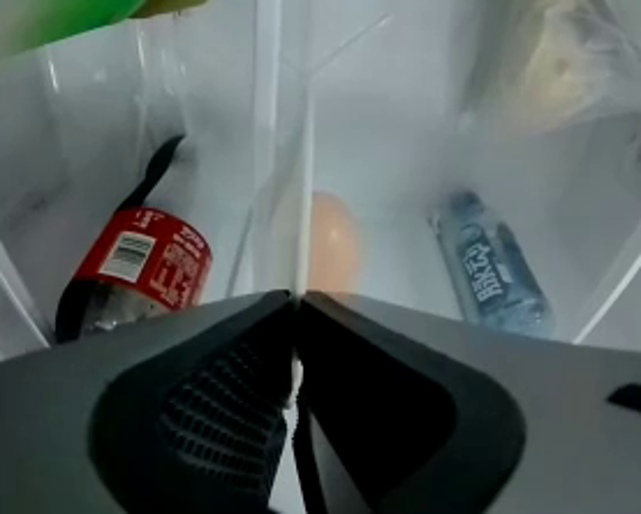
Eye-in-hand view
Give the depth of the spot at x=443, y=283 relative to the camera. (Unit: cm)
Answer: 42.1 centimeters
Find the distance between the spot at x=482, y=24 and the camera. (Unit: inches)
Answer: 11.8 inches
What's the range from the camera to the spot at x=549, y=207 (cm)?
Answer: 48.5 centimeters
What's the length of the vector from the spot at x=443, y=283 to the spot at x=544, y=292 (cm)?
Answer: 13.0 centimeters
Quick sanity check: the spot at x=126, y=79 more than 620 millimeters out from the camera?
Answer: no
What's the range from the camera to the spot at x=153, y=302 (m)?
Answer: 0.252 meters
